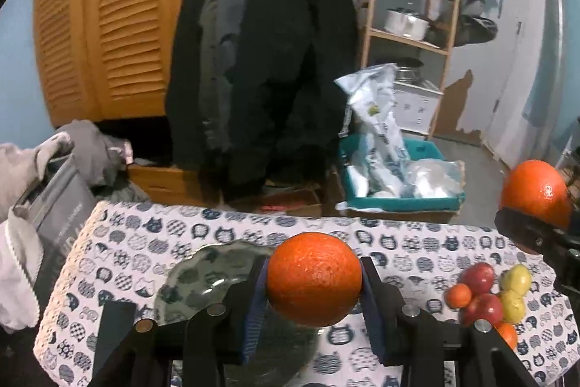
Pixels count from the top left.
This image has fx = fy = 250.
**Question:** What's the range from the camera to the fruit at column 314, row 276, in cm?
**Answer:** ~9.2 cm

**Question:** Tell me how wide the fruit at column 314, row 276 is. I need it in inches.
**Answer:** ~1.5 in

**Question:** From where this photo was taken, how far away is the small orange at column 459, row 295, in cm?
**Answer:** ~35.6 cm

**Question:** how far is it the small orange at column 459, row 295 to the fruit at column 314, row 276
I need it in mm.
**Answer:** ~393 mm

